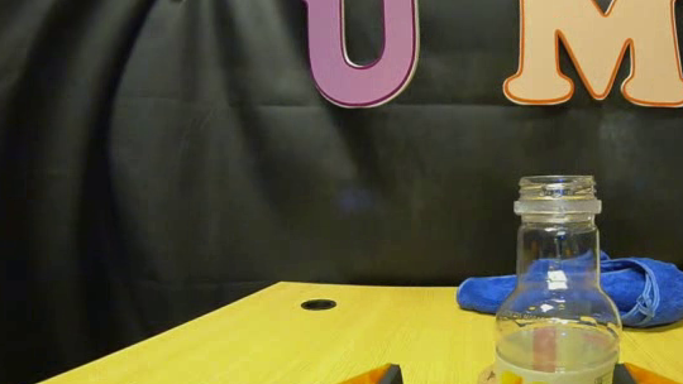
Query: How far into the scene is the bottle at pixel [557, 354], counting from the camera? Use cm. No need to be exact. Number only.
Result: 13
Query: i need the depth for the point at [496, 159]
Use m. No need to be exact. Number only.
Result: 0.61
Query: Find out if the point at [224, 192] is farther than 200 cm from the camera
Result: nope
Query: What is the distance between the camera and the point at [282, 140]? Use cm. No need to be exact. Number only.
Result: 74
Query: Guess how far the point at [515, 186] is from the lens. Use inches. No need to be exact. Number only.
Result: 24
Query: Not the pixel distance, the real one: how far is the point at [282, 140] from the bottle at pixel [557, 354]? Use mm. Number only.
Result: 658
